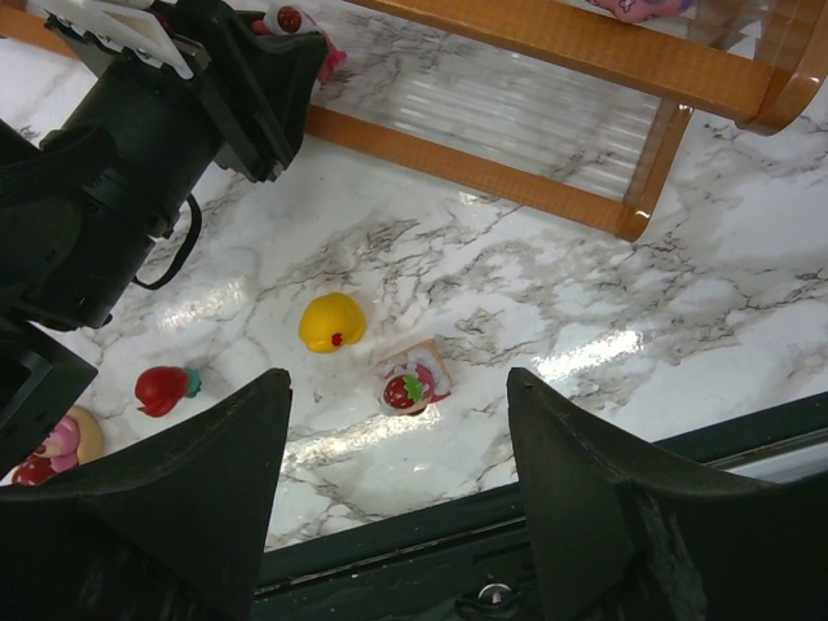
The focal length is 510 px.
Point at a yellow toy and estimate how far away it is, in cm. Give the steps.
Location: (331, 324)
Endpoints: (299, 335), (362, 310)
Apparent span = √((362 − 299)² + (335 − 310)²) = 68 px
Physical span ≈ 4.8 cm
Distance from the camera = focal length × physical span / apparent span = 510 × 4.8 / 68 = 36.0 cm
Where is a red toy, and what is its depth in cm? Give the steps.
Location: (162, 387)
Endpoints: (153, 367), (175, 402)
Apparent span = √((175 − 153)² + (402 − 367)²) = 41 px
Physical span ≈ 3.0 cm
Distance from the camera = focal length × physical span / apparent span = 510 × 3.0 / 41 = 37.3 cm
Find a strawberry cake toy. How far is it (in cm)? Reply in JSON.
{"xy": [415, 381], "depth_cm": 31.8}
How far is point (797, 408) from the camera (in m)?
0.35
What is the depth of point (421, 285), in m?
0.37
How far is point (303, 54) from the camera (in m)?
0.28
